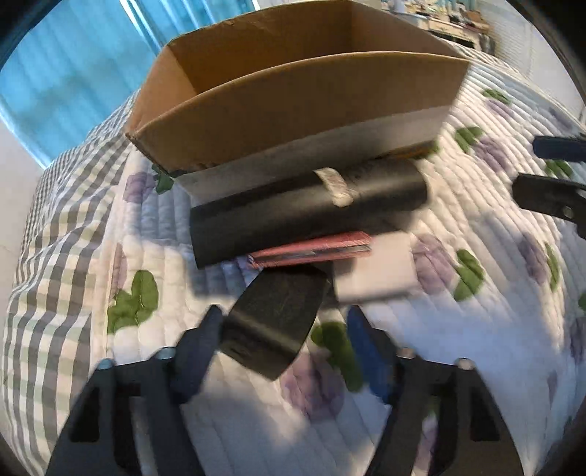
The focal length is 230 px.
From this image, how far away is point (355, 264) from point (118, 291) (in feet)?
0.456

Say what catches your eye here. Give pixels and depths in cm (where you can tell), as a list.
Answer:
- small black box [275,314]: 10.2 cm
- checked sheet [48,256]
- long black box [307,210]: 10.7 cm

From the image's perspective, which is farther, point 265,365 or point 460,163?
point 460,163

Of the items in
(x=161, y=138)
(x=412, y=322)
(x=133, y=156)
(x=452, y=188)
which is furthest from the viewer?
(x=133, y=156)

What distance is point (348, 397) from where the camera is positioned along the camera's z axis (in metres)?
0.102

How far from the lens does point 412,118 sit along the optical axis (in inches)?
4.43

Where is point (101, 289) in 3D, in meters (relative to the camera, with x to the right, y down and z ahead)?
(-0.102, 0.021, 0.094)

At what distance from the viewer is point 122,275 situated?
4.12 inches

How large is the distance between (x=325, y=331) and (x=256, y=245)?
0.219 feet

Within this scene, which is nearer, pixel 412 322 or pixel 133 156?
pixel 412 322

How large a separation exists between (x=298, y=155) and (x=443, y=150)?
0.518 feet

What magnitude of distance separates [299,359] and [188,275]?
0.086 m

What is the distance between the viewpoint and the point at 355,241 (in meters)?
0.114

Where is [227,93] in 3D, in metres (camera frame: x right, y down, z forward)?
(-0.024, -0.064, 0.074)

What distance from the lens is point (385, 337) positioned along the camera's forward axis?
82 millimetres

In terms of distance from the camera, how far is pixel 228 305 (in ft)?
0.441

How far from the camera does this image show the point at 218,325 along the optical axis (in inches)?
3.70

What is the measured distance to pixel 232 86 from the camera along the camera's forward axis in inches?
2.81
